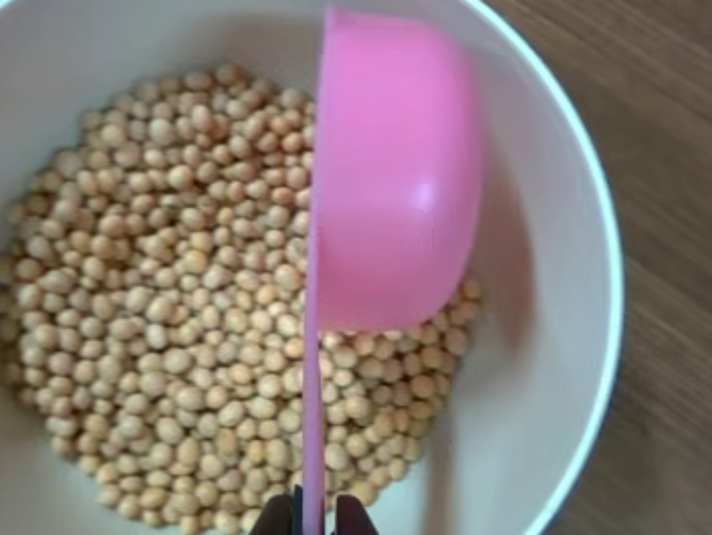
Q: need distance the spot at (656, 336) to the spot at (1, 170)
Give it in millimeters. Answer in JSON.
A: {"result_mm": 223}
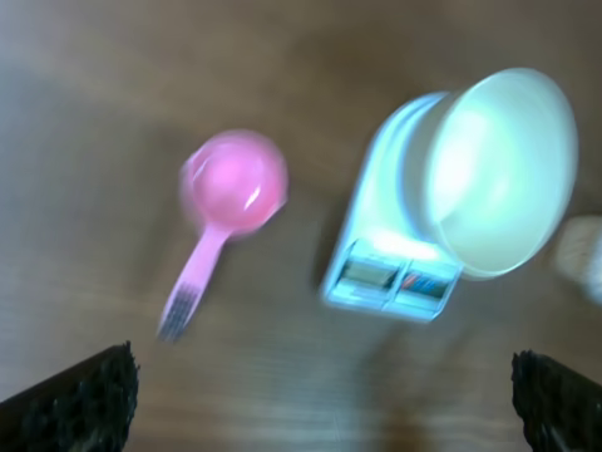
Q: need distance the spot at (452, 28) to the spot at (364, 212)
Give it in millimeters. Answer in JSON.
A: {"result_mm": 210}
